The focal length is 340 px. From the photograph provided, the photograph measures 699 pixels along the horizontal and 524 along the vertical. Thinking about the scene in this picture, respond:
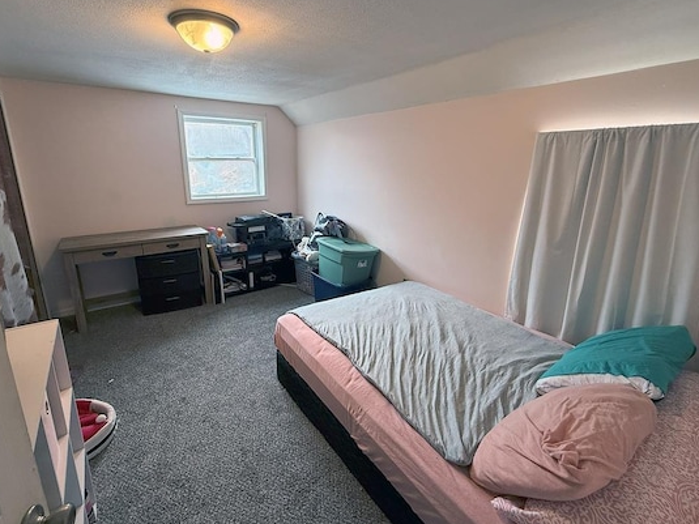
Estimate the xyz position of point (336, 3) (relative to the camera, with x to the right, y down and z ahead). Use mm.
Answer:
(-63, -1149, 1434)

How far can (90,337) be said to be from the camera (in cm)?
284

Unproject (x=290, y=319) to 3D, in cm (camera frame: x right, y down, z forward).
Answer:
(-41, 39, 230)

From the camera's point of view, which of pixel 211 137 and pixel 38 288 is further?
pixel 211 137

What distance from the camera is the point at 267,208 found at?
4.38 m

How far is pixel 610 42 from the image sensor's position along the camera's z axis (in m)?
1.70

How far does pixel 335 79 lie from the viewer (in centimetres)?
271

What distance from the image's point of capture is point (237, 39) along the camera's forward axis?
186cm

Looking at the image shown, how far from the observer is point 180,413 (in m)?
2.05

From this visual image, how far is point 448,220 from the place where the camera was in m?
2.80

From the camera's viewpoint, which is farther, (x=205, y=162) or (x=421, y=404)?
(x=205, y=162)

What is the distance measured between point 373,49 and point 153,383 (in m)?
2.64

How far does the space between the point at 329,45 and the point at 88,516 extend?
2566mm

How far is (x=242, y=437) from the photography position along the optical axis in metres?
1.91

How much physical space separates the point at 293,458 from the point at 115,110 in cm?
346

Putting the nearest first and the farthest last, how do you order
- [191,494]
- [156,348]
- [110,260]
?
[191,494], [156,348], [110,260]

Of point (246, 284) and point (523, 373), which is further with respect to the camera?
point (246, 284)

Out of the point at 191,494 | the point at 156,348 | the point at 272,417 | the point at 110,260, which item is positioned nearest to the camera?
the point at 191,494

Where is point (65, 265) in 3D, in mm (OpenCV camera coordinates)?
(-2462, 28, 2769)

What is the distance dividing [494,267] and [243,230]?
2693 mm

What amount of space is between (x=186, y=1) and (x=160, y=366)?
2.33m

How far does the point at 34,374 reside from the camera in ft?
3.17

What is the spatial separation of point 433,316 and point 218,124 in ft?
10.7
